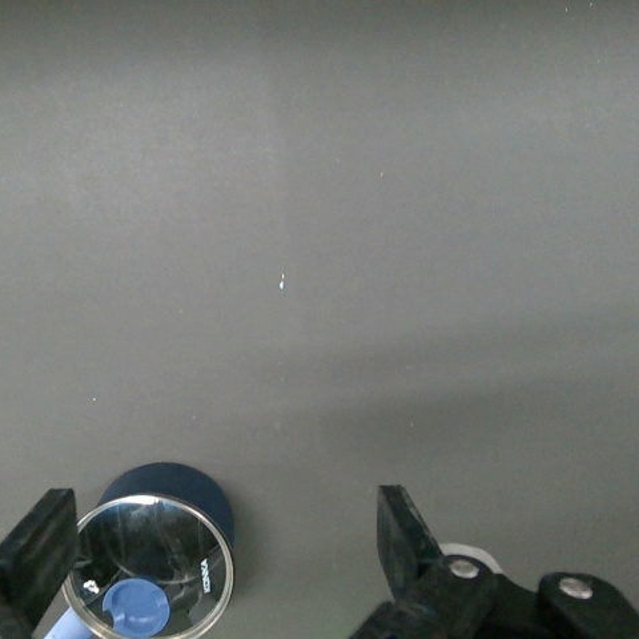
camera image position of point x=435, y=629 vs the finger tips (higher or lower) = lower
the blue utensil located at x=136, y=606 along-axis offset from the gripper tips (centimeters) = 28.1
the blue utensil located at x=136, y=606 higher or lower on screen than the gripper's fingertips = lower
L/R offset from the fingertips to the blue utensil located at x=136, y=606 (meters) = 0.103 to the left
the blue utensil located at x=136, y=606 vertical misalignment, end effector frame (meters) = 0.218 down
